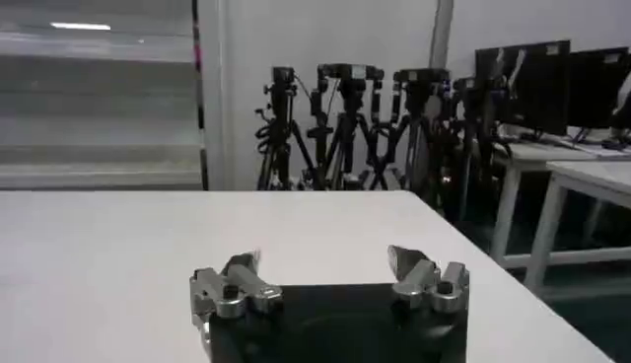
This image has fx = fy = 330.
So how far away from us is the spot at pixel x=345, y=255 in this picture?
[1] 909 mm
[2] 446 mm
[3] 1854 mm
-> [2]
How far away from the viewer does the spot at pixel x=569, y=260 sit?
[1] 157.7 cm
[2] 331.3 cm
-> [1]
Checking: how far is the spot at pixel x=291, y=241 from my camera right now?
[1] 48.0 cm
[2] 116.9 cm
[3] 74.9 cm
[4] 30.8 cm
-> [1]
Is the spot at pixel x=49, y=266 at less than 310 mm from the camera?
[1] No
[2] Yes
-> [1]
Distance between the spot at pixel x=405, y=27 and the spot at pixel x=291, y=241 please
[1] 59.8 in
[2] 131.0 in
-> [1]
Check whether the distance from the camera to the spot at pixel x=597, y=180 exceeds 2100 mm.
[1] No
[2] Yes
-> [1]
